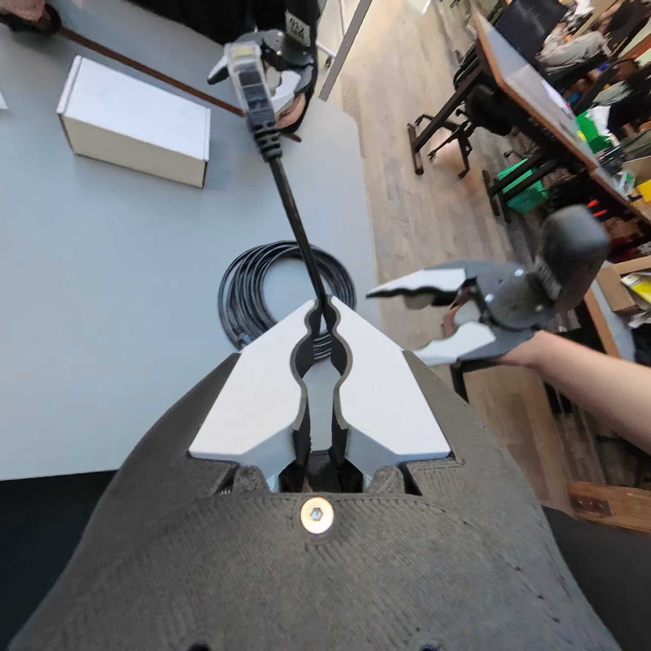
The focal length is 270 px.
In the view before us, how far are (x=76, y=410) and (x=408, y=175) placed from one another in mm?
2444

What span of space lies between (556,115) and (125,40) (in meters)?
2.66

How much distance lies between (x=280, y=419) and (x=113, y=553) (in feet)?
0.13

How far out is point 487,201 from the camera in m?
2.69

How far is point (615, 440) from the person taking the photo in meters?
2.26

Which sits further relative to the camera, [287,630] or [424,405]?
[424,405]

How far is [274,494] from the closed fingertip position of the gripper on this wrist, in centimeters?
11.0

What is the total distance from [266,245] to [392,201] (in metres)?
1.79

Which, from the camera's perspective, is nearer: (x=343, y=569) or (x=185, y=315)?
(x=343, y=569)

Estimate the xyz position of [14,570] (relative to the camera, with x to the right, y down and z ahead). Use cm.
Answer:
(-30.2, 23.8, 26.5)

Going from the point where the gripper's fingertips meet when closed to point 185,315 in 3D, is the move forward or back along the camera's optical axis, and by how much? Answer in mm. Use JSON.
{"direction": "forward", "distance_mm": 199}

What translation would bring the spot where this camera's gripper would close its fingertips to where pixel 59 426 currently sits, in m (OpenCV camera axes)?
(-0.258, 0.112, 0.112)

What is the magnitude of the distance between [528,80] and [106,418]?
288.3 cm

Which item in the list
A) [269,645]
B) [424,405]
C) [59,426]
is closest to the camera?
[269,645]

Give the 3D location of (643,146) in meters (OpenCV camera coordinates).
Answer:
(3.449, -1.946, 2.967)

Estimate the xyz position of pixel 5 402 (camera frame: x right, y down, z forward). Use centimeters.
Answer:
(-29.7, 7.1, 25.3)

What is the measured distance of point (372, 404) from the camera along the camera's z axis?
0.251ft

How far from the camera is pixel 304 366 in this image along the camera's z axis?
105mm

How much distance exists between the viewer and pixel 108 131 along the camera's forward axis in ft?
1.09

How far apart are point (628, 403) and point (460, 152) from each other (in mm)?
3220

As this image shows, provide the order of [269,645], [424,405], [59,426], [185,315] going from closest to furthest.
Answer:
[269,645]
[424,405]
[59,426]
[185,315]

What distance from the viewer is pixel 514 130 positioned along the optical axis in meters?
3.83

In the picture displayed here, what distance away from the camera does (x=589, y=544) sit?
25.6 cm

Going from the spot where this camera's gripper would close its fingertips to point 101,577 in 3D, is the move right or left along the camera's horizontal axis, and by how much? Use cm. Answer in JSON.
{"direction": "left", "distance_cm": 3.5}

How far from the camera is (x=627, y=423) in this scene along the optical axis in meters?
0.30

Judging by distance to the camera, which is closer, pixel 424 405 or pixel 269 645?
pixel 269 645

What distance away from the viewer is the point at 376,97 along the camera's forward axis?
91.54 inches
